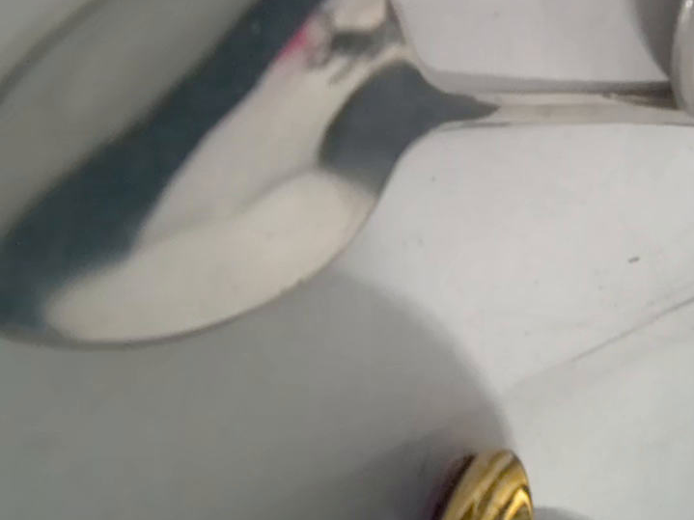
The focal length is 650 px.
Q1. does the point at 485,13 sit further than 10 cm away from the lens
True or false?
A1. false

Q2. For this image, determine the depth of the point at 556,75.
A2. about 8.7 cm

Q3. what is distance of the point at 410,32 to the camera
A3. about 7.4 cm

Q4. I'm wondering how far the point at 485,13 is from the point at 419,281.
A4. about 3.5 cm

